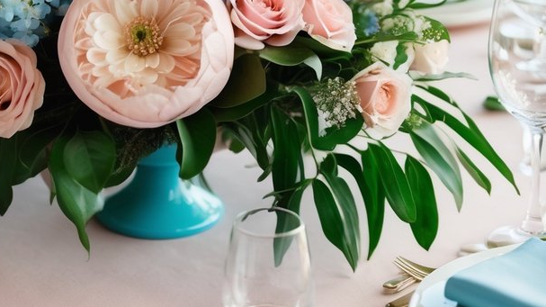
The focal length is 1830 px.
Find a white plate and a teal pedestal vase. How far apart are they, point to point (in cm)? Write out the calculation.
White plate: pixel (463, 6), depth ≈ 179.7 cm
Teal pedestal vase: pixel (160, 202), depth ≈ 141.2 cm
Difference in the image plane ≈ 32.0 cm
Depth difference = 179.7 - 141.2 = 38.5 cm
Straight-line distance = √(difference in the image plane² + depth difference²) = √(32.0² + 38.5²) = 50.1 cm
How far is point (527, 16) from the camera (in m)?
1.343
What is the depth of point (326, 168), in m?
1.345
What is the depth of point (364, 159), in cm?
135.1
